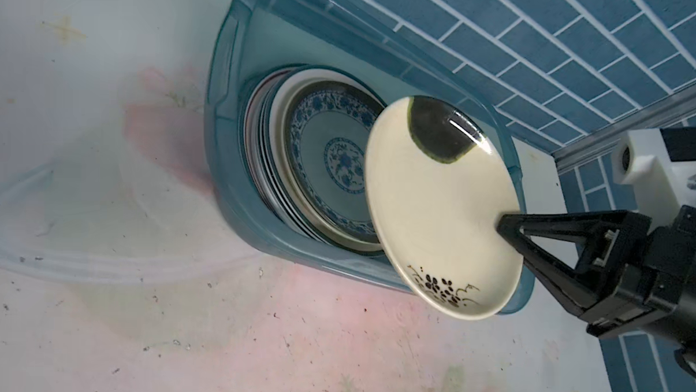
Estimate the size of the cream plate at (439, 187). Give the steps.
Physical size: about 15.9 cm
Opposite edges: (410, 97), (479, 319)
Size in pixels = sqrt((479 - 410)^2 + (319 - 97)^2) = 232 px
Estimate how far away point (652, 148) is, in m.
0.26
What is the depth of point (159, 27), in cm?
35.2
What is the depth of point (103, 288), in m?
0.27
